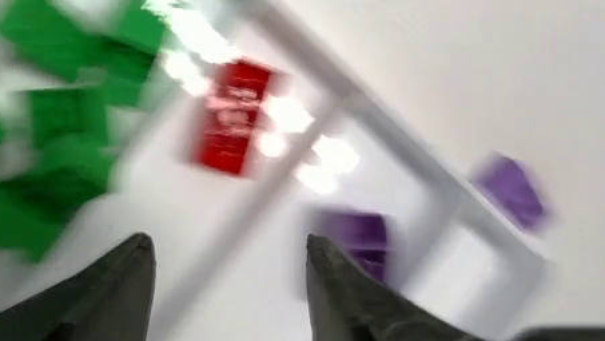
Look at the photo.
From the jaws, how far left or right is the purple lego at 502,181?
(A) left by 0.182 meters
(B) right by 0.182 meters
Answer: (B) right by 0.182 meters
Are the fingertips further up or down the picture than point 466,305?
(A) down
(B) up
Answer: (B) up
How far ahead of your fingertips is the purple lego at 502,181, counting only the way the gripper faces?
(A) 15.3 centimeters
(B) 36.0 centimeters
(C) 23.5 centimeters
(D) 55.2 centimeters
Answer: (A) 15.3 centimeters
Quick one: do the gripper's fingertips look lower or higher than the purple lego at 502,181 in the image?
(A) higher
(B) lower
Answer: (B) lower
